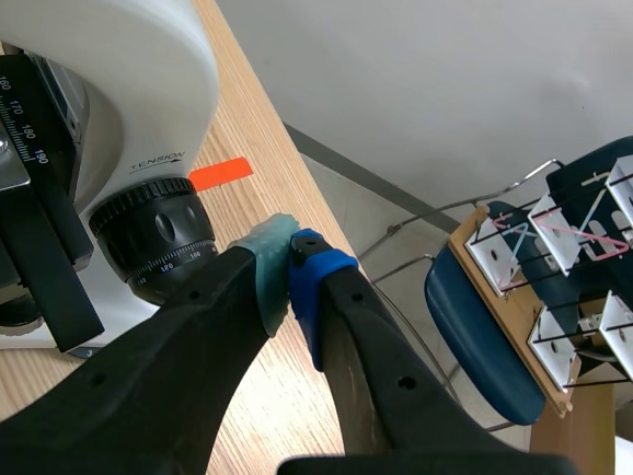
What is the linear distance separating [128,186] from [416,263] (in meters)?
1.42

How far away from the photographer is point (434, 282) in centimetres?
95.0

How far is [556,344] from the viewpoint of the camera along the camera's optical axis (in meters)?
1.06

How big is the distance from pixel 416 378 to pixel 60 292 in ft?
0.41

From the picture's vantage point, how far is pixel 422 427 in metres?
0.06

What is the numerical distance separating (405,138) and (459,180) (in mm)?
244

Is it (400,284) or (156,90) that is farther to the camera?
(400,284)

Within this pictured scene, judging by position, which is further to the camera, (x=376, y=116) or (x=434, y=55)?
(x=376, y=116)

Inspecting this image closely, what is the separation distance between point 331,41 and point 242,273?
3.518 feet

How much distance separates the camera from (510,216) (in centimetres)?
106.9

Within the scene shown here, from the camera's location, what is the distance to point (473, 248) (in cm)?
101.4

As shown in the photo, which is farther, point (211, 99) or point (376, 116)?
point (376, 116)

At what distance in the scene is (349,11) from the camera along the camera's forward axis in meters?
0.97

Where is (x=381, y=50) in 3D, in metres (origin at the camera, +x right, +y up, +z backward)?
(0.161, 0.462, -1.049)

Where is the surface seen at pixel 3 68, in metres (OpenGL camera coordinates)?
(-0.119, 0.064, -0.164)

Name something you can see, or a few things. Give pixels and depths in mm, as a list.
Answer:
- blue chair [486,326]: 990 mm

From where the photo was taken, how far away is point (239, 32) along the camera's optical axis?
3.473 ft

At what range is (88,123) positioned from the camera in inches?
6.38
